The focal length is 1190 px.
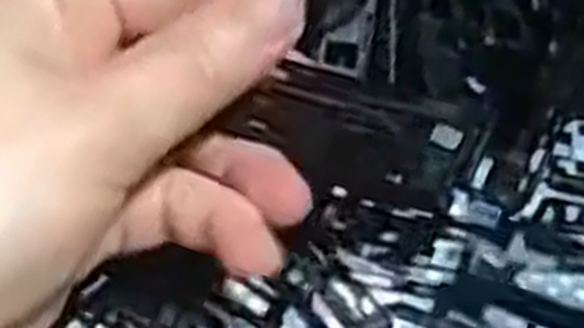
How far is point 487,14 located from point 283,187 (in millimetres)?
107

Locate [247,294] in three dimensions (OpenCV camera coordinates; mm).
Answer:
(-11, 33, 304)

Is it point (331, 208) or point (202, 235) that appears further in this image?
point (331, 208)

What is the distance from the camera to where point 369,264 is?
31.1 centimetres

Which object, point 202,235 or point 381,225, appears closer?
point 202,235

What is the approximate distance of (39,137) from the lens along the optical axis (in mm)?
201

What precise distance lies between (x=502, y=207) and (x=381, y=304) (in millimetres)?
42

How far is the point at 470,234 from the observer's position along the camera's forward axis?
0.31 meters

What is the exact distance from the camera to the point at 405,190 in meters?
0.32

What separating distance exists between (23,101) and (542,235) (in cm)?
15.9

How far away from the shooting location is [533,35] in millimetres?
322

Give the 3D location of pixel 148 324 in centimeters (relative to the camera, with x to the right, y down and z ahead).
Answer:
(-3.5, 4.0, 29.5)

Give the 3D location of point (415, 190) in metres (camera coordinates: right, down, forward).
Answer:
(0.033, 0.007, 0.318)

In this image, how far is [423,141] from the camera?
31.9cm

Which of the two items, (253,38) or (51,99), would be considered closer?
(51,99)

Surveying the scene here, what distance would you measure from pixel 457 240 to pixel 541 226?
0.072 feet

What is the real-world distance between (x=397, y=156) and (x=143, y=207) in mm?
95

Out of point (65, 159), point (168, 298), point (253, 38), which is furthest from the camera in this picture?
point (168, 298)

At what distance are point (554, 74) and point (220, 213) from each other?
121 mm

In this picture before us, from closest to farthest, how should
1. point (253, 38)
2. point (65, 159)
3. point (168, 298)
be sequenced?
point (65, 159) → point (253, 38) → point (168, 298)

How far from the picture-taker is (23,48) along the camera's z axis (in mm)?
214

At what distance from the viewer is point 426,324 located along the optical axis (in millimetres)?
305

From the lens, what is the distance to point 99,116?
20.7 cm
